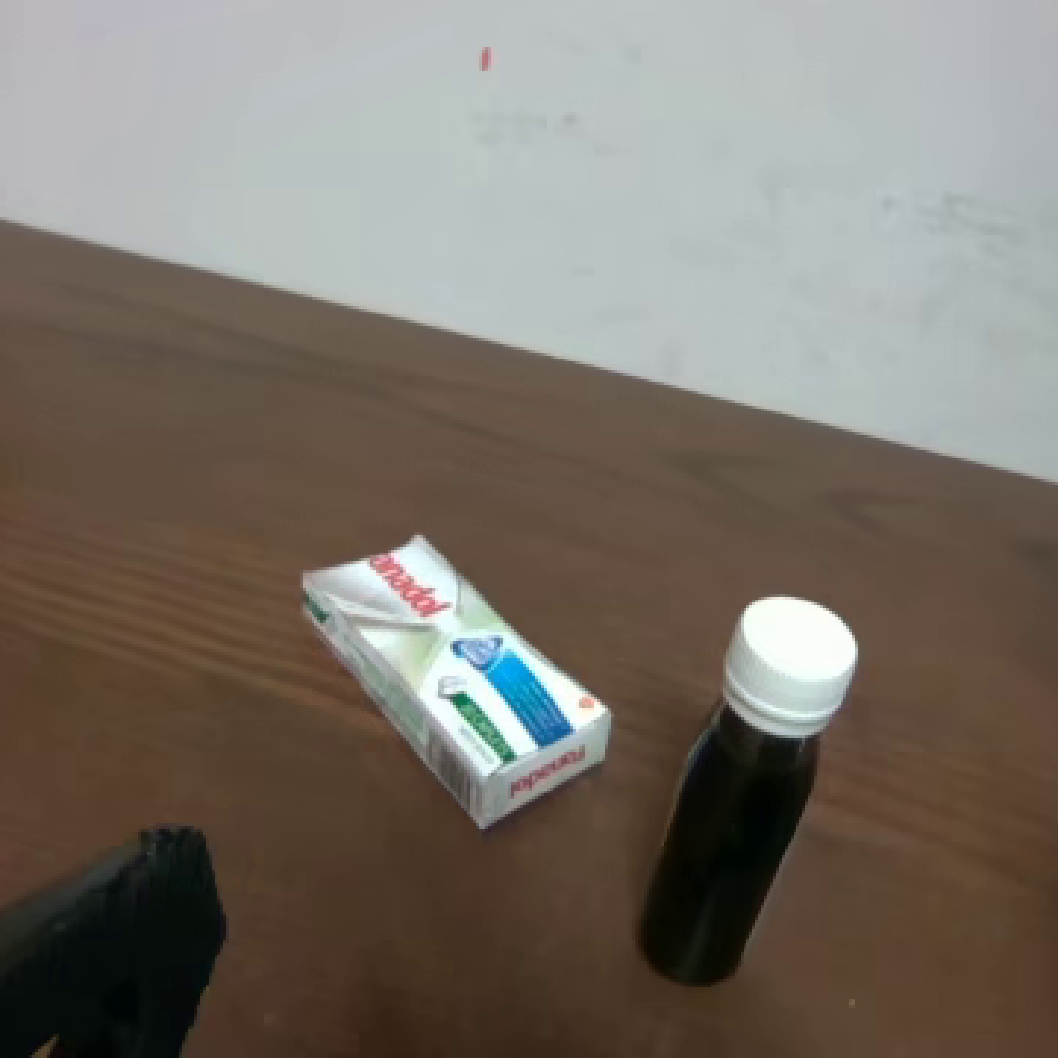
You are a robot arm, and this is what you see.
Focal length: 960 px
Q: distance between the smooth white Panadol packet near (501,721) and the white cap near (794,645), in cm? 11.2 cm
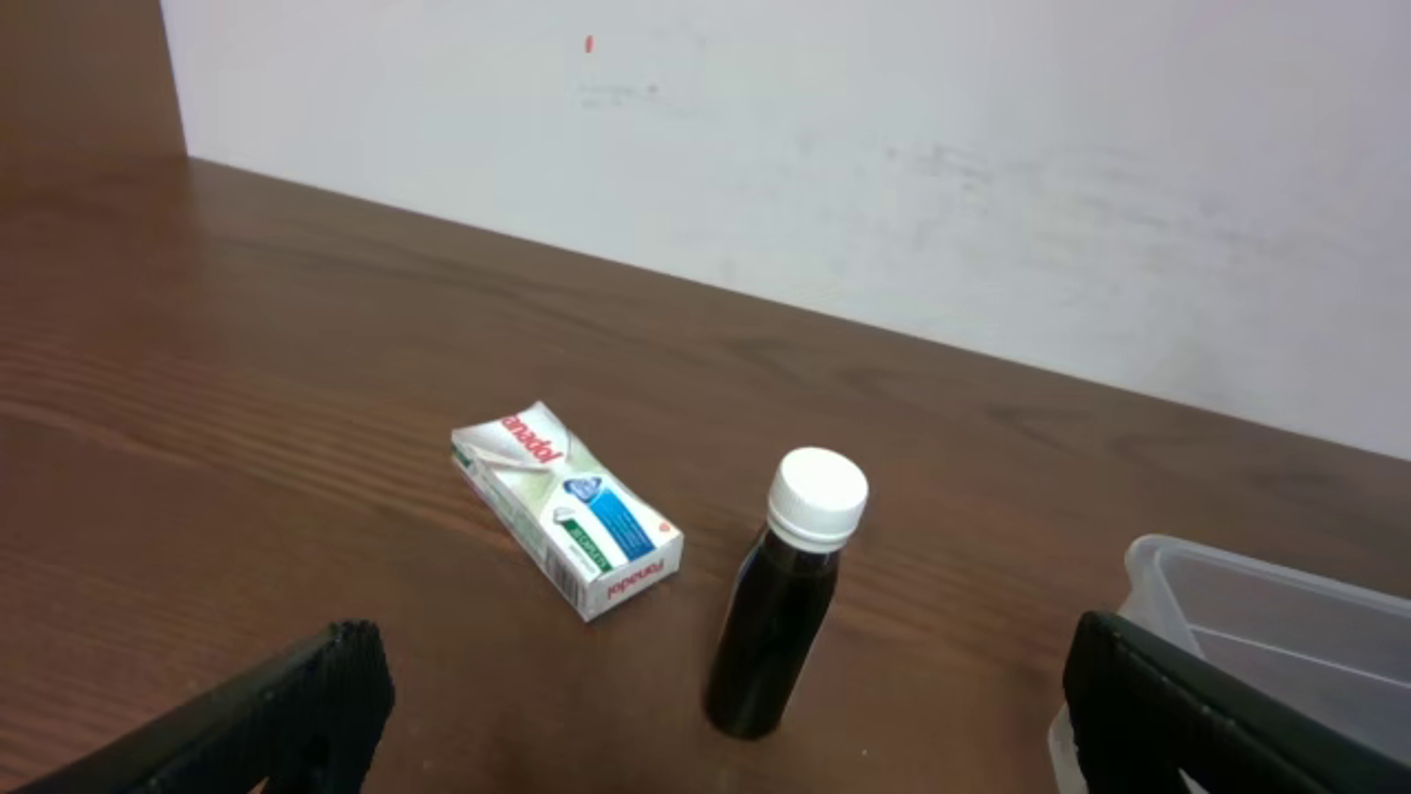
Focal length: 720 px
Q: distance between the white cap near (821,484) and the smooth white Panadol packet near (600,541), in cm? 11.2 cm
